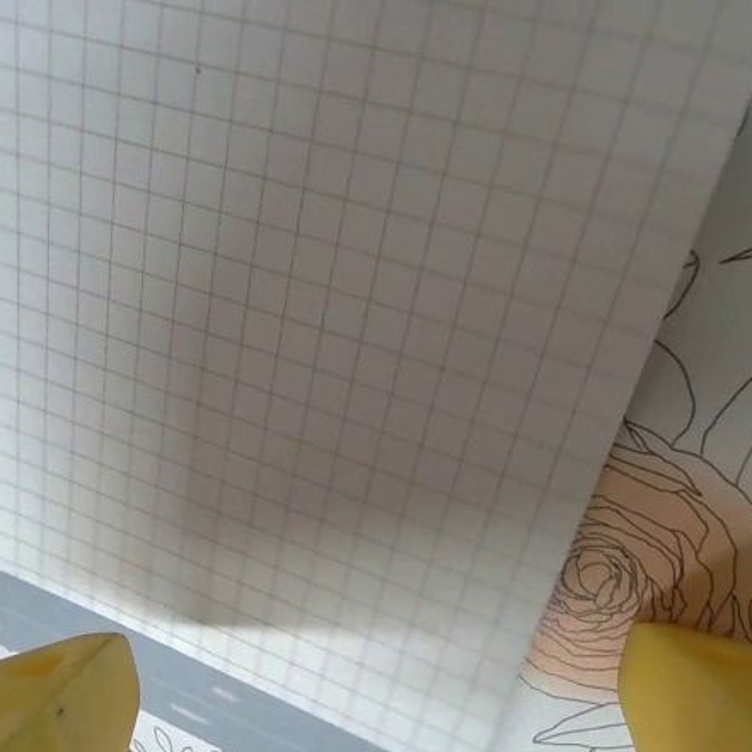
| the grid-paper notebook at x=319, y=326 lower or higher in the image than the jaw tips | higher |
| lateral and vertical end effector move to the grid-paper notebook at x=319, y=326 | left: 1 centimeter and up: 4 centimeters |
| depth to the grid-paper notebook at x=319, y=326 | 9 centimeters |
